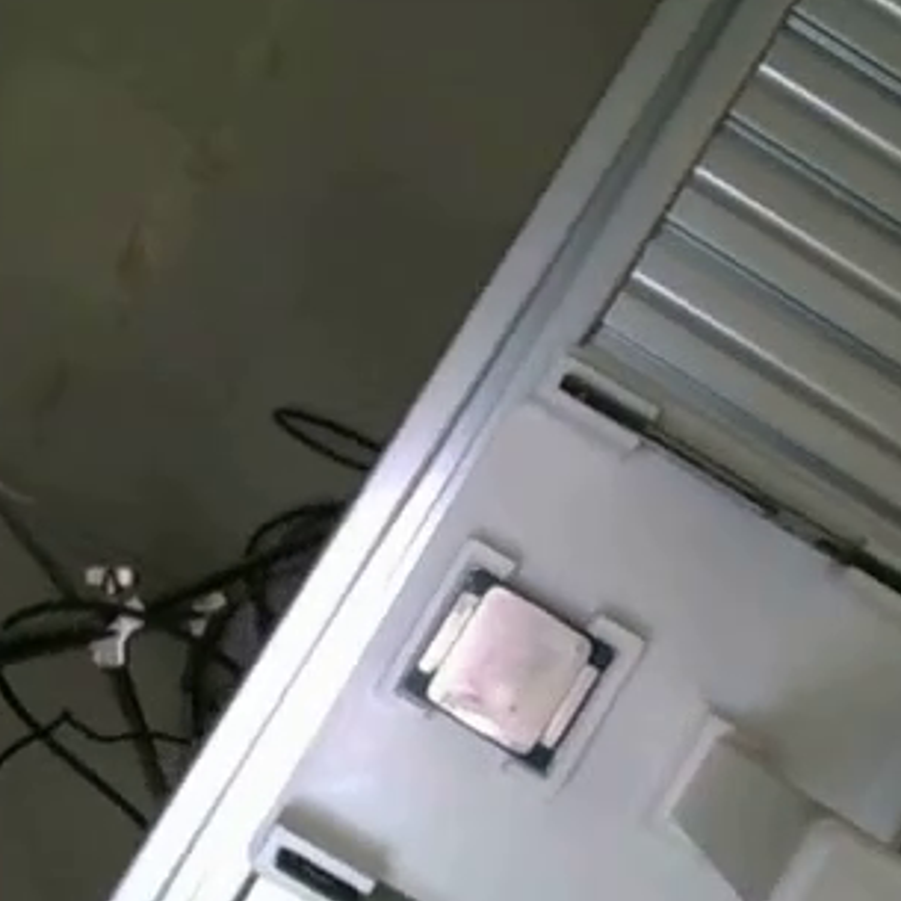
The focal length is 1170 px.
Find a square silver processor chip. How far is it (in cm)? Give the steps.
Location: (512, 672)
Edges: (440, 627), (576, 710)
Apparent size = sqrt((576 - 440)^2 + (710 - 627)^2) = 159 px
Actual size ≈ 4.9 cm
Distance from the camera = focal length * actual size / apparent size = 1170 * 4.9 / 159 = 36.1 cm
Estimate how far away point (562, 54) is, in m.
1.23
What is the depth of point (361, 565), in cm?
38.1
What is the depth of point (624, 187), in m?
0.38
